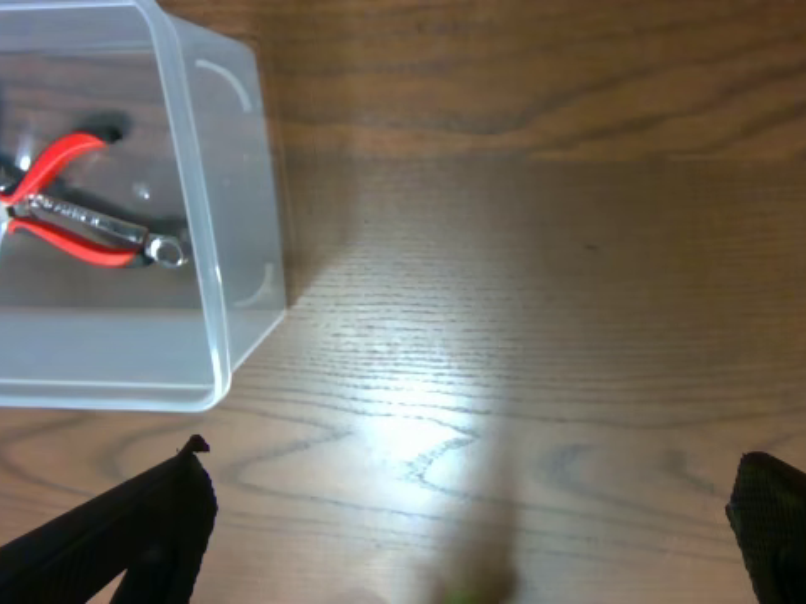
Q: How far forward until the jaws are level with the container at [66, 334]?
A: 23.4 centimetres
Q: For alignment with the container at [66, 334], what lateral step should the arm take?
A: Left 26.1 centimetres
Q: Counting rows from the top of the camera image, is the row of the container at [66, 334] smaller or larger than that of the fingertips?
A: Smaller
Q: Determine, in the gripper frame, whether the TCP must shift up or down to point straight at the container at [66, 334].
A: Down
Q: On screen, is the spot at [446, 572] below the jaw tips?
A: Yes
